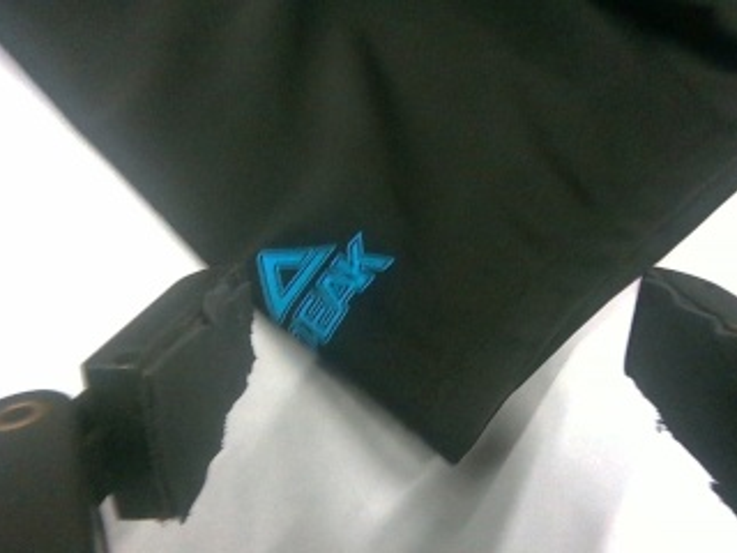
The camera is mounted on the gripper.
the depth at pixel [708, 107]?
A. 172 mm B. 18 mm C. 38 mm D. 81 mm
A
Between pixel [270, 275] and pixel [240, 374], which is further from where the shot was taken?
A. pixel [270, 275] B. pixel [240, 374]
A
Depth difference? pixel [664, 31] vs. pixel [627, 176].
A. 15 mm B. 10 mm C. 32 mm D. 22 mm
C
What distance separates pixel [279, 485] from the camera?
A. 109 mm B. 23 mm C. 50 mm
A
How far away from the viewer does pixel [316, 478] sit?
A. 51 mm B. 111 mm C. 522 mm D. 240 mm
B
